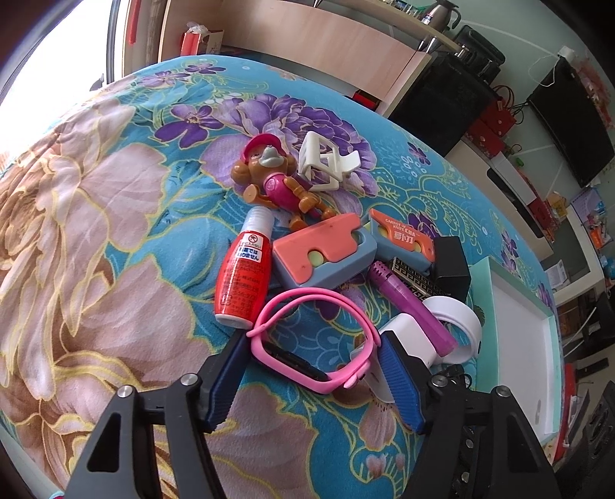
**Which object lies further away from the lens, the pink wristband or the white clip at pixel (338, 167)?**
the white clip

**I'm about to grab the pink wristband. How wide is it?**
around 6.1 centimetres

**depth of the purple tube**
around 14.9 centimetres

